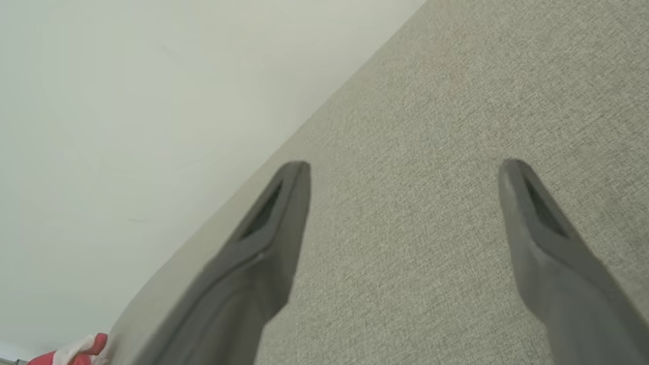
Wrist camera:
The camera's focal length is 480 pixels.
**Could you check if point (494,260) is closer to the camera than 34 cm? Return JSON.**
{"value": true}

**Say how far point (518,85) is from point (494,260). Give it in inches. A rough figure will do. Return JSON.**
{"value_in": 4}

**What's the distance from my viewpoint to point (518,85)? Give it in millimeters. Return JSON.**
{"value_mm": 222}

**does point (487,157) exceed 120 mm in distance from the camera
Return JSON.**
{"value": true}

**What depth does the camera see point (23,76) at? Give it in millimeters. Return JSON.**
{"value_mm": 653}

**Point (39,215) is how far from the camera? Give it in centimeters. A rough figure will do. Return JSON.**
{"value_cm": 83}

